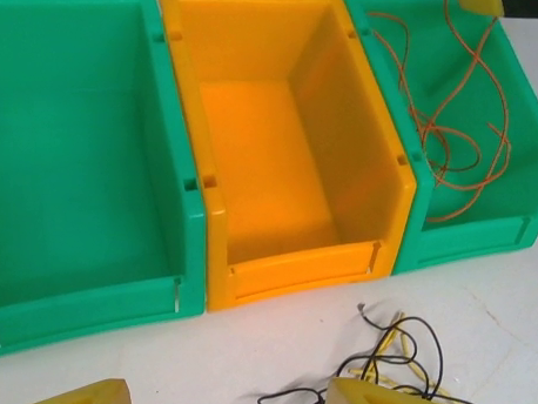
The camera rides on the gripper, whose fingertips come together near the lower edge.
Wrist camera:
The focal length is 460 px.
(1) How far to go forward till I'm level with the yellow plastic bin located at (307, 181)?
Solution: 0.244 m forward.
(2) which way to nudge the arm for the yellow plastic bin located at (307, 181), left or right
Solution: For the yellow plastic bin located at (307, 181), it's right.
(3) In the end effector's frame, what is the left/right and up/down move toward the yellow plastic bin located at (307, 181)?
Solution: The in-plane displacement from the gripper axis to the yellow plastic bin located at (307, 181) amounts to 0.059 m right and 0.039 m down.
